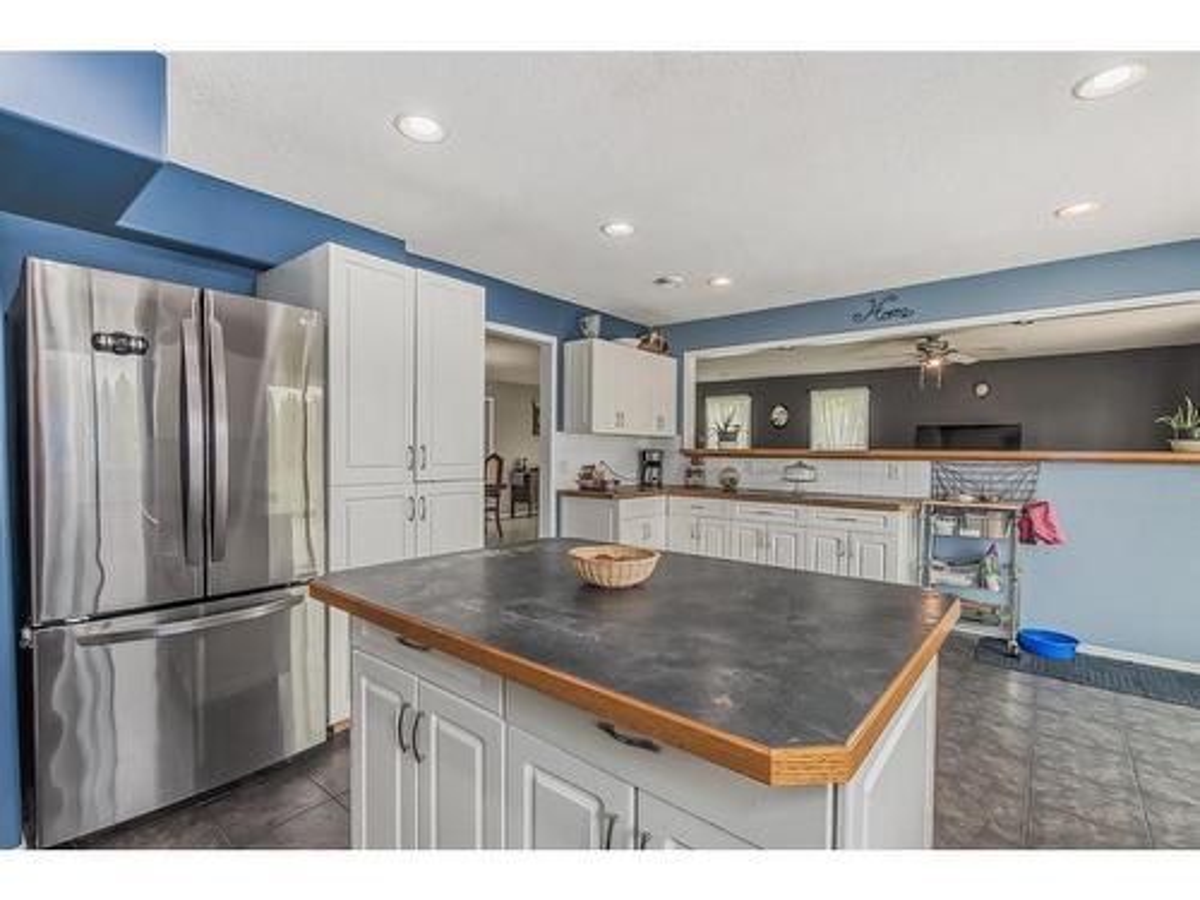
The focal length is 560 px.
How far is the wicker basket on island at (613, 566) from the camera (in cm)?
147.0
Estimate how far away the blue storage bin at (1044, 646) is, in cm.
342.0
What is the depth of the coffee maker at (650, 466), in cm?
516.4
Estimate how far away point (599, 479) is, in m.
4.670
